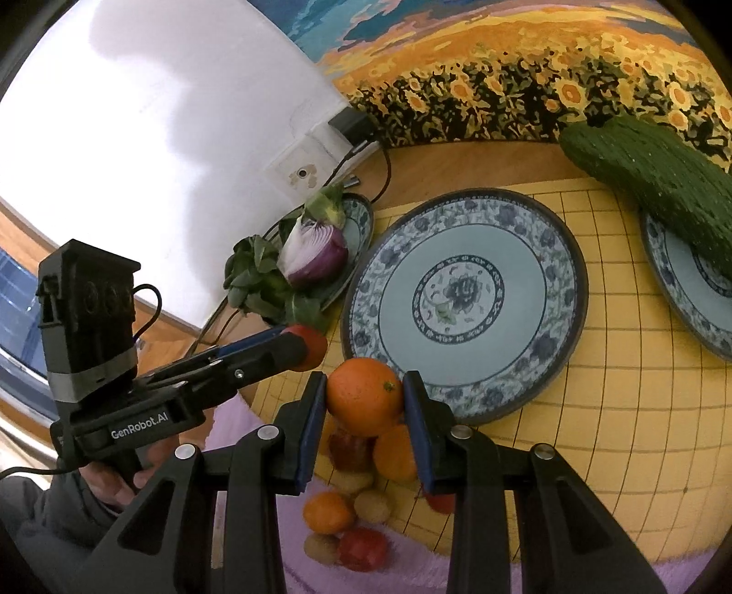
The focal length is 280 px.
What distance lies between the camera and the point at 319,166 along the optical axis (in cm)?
36.9

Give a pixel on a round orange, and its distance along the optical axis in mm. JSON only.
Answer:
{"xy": [364, 394], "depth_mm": 104}

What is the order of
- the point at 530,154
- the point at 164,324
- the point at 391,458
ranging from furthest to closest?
the point at 164,324 → the point at 530,154 → the point at 391,458

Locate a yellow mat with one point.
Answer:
(617,411)

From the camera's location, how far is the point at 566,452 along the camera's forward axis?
10.3 cm

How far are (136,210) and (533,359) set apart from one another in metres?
0.507

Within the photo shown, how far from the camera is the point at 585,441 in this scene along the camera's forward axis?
100mm

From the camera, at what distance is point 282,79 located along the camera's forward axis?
267 millimetres

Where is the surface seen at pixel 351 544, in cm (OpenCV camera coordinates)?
(-0.9, 13.6, 11.7)

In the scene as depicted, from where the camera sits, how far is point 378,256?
0.771ft

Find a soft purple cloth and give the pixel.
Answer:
(256, 420)

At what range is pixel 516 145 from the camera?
0.219 m

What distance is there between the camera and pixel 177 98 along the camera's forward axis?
0.231 metres

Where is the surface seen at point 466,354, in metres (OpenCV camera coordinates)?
(0.061, 0.029, 0.161)

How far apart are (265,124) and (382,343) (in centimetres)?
33.1

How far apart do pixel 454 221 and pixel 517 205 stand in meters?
0.054

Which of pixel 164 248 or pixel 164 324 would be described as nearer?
pixel 164 248

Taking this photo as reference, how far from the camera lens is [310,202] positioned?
29.4 cm

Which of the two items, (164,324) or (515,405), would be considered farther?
(164,324)

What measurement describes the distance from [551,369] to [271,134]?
40.6 cm
